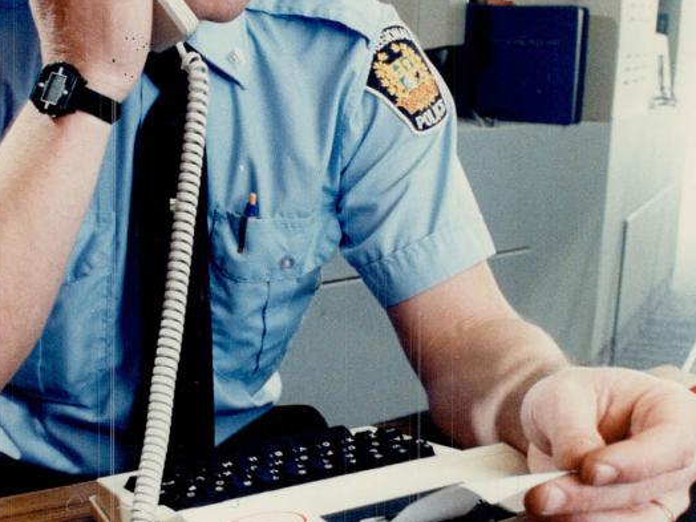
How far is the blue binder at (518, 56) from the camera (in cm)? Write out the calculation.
Endpoints: (463, 62), (586, 62)
Actual size ≈ 30.1 cm
Apparent size = 586 - 463 = 123 px
Focal length ≈ 960 px
Distance = focal length × actual size / apparent size = 960 × 30.1 / 123 = 234.9 cm
